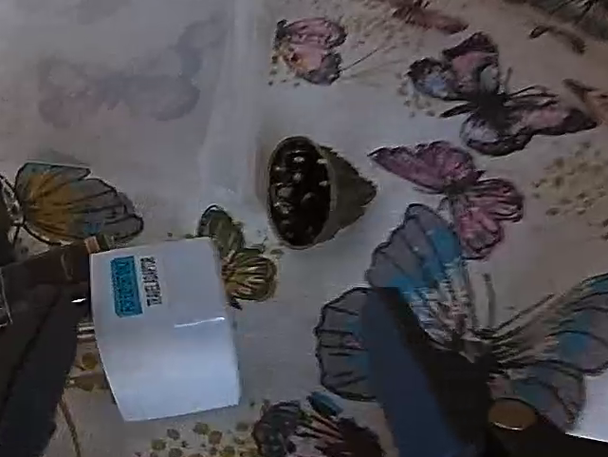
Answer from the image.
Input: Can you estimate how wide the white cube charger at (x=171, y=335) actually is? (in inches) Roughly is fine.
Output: 1 inch.
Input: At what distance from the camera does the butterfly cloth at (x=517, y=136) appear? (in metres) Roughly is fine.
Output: 0.20 metres.
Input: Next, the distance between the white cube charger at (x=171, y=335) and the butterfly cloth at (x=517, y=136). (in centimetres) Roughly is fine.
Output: 16 centimetres.
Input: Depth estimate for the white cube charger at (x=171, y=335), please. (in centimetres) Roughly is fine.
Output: 11 centimetres.
